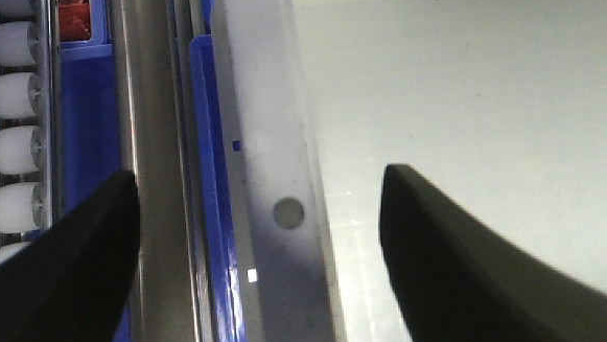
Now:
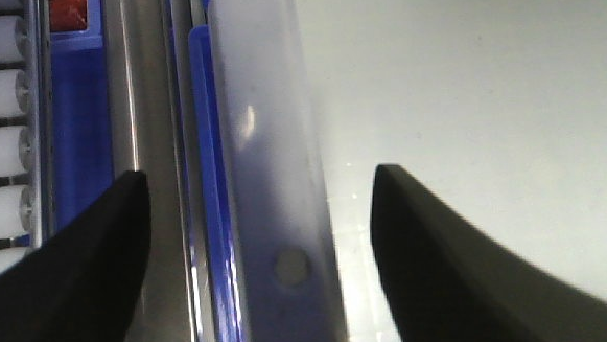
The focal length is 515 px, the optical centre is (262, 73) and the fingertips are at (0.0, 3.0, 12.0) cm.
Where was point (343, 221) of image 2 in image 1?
[337, 216]
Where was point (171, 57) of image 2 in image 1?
[175, 63]
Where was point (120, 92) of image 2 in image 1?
[127, 95]
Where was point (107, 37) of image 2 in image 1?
[115, 42]
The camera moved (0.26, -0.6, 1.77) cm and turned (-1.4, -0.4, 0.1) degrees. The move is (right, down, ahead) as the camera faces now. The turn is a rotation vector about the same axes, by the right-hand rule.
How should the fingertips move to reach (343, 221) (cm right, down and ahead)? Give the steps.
Same point in image 1: (337, 216)
Lens distortion: small
Without the rotation = (337, 216) rotated by (1.4, 0.4, -0.1) degrees = (340, 203)
Shift in y = 203 - 221 = -18 px
Pixels from centre = 203 - 73 = 130 px
Depth = (focal length * move down - pixels from centre * move ahead) / shift = (515 * (-0.6) - 130 * 1.77) / (-18) = (-309 - 230.1) / (-18) = -539.1 / (-18) = 30.0 cm
Right of the camera = (x - centre x) * depth / focal length = (343 - 262) * 30.0 / 515 = 4.7 cm
Down from the camera = (y - centre y) * depth / focal length = (221 - 73) * 30.0 / 515 = 8.6 cm
Offset = (right, down, depth) - fingertips = (4.7, 8.6, 30.0) - (0.0, 3.0, 12.0) = (4.7, 5.6, 18.0) cm
Would the fingertips close on that exact spot? no
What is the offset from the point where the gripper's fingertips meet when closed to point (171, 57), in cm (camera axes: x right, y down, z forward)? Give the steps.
Same point in image 1: (175, 63)
Lens distortion: small
Without the rotation = (175, 63) rotated by (1.4, 0.4, -0.1) degrees = (179, 51)
Shift in x = 179 - 171 = 8 px, too small to triangulate
Depth: about 30.7 cm
Right of the camera = (x - centre x) * depth / focal length = (171 - 262) * 30.7 / 515 = -5.4 cm
Down from the camera = (y - centre y) * depth / focal length = (57 - 73) * 30.7 / 515 = -1.0 cm
Offset = (right, down, depth) - fingertips = (-5.4, -1.0, 30.7) - (0.0, 3.0, 12.0) = (-5.4, -4.0, 18.7) cm
Would the fingertips close on that exact spot? no
